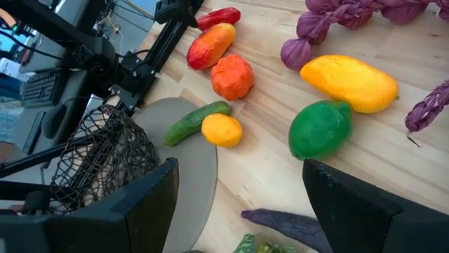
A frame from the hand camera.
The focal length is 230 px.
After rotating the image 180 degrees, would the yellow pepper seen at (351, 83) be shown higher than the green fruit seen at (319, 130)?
no
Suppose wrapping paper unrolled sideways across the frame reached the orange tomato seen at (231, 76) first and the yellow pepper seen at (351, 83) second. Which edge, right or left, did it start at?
left
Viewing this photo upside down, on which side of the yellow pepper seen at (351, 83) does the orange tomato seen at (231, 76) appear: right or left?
right
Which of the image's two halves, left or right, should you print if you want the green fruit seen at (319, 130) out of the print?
left
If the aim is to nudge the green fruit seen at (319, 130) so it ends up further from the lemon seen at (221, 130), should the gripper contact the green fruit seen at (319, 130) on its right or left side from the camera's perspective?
left
